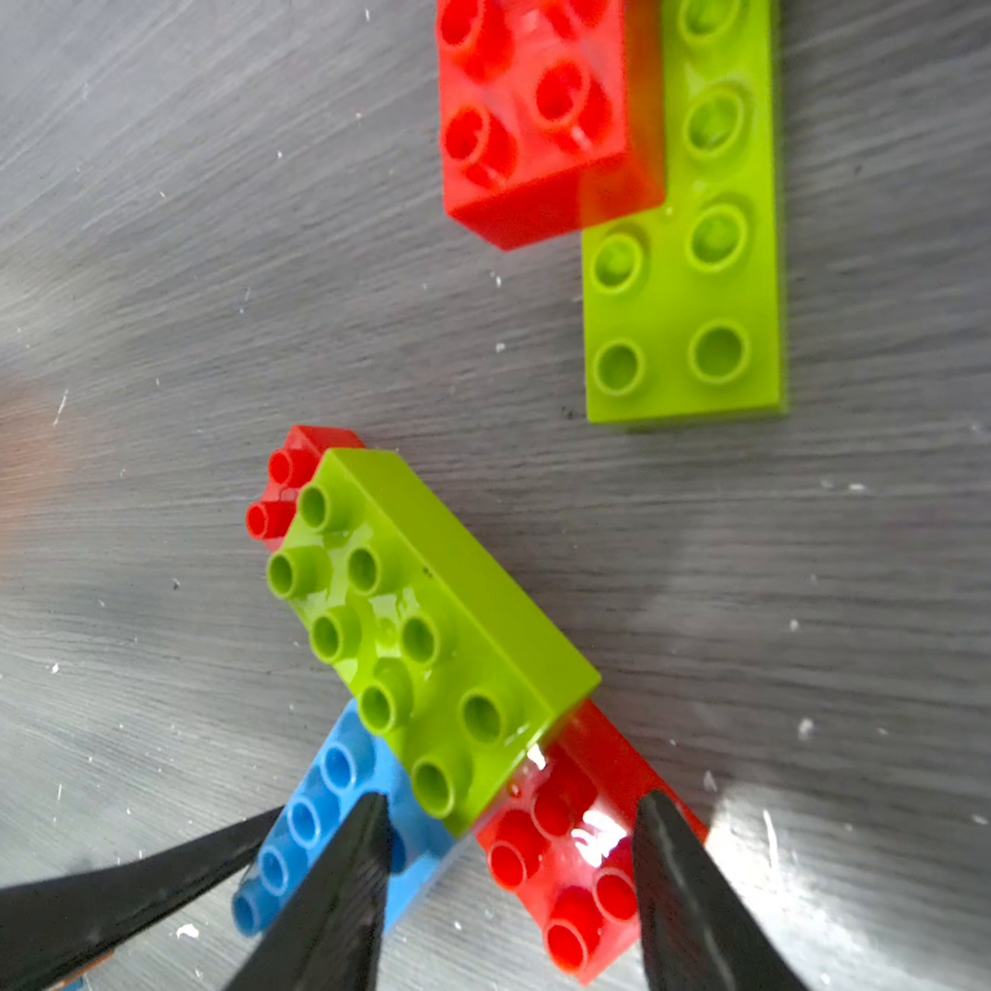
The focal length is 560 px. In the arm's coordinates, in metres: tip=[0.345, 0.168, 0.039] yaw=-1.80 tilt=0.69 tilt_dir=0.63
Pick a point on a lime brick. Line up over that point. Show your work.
Lime brick: at (461, 669)
Where the gripper would land: (536, 806)
Offset right in the image: about -0.008 m
Offset up in the image: about 0.024 m
Image right, in the arm's axes = (cos(yaw), sin(yaw)) = (cos(-1.80), sin(-1.80)) = (-0.227, -0.974)
Image up, in the arm's axes = (-sin(yaw), cos(yaw)) = (0.974, -0.227)
Move = offset right * image right + offset up * image up = -0.008 * (-0.227, -0.974) + 0.024 * (0.974, -0.227) = (0.025, 0.002) m
Target = tip + move = (0.345, 0.168) + (0.025, 0.002) = (0.370, 0.170) m
Distance to move = sqrt(0.025^2 + 0.002^2) = 0.025 m
Lined up already (within 0.02 m)? 0.025 >= 0.02, so no
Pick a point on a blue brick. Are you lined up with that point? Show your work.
Blue brick: at (356, 765)
Where the gripper would land: (536, 806)
Offset right in the image: about -0.030 m
Offset up in the image: about 0.004 m
Image right, in the arm's axes = (cos(yaw), sin(yaw)) = (cos(-1.80), sin(-1.80)) = (-0.227, -0.974)
Image up, in the arm's axes = (-sin(yaw), cos(yaw)) = (0.974, -0.227)
Move = offset right * image right + offset up * image up = -0.030 * (-0.227, -0.974) + 0.004 * (0.974, -0.227) = (0.011, 0.028) m
Target = tip + move = (0.345, 0.168) + (0.011, 0.028) = (0.356, 0.196) m
Distance to move = sqrt(0.011^2 + 0.028^2) = 0.030 m
Lined up (within 0.02 m)? 0.030 >= 0.02, so no
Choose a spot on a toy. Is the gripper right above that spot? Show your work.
Toy: at (680, 266)
Where the gripper would land: (536, 806)
Offset right in the image: about 0.022 m
Offset up in the image: about 0.086 m
Image right, in the arm's axes = (cos(yaw), sin(yaw)) = (cos(-1.80), sin(-1.80)) = (-0.227, -0.974)
Image up, in the arm's axes = (-sin(yaw), cos(yaw)) = (0.974, -0.227)
Move = offset right * image right + offset up * image up = 0.022 * (-0.227, -0.974) + 0.086 * (0.974, -0.227) = (0.079, -0.041) m
Target = tip + move = (0.345, 0.168) + (0.079, -0.041) = (0.424, 0.127) m
Distance to move = sqrt(0.079^2 + (-0.041)^2) = 0.089 m
Lined up (within 0.02 m)? 0.089 >= 0.02, so no
